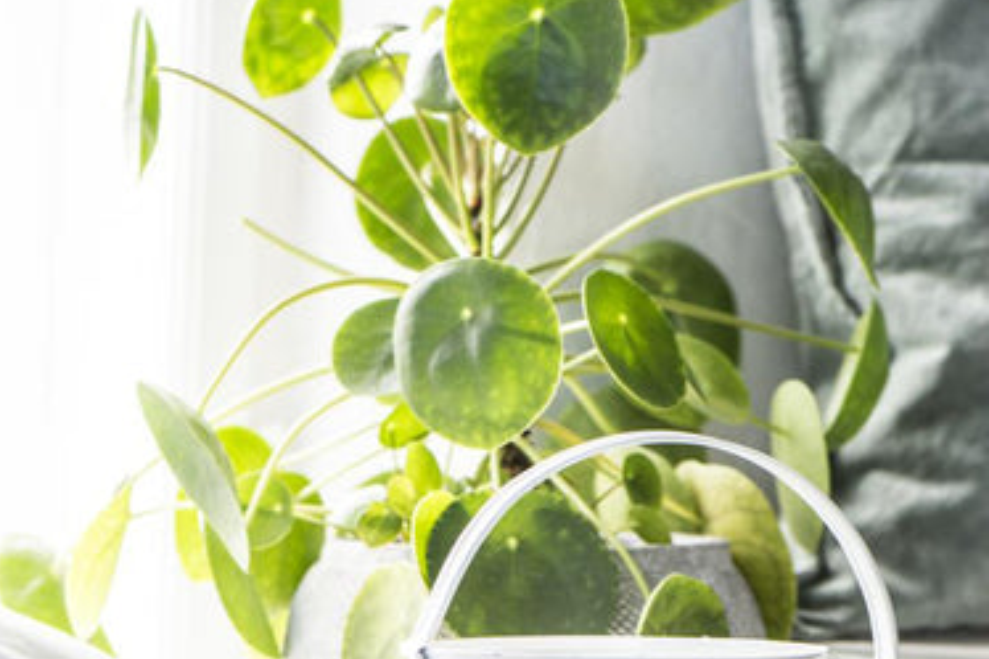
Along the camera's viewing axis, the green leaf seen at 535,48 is 137.5 centimetres out.
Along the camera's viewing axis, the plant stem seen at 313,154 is 154.3 centimetres out.
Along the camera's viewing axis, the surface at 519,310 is 137.7 centimetres out.
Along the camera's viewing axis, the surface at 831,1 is 172.9 centimetres out.
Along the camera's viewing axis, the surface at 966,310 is 171.0 centimetres out.
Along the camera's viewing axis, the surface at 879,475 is 171.8 centimetres out.
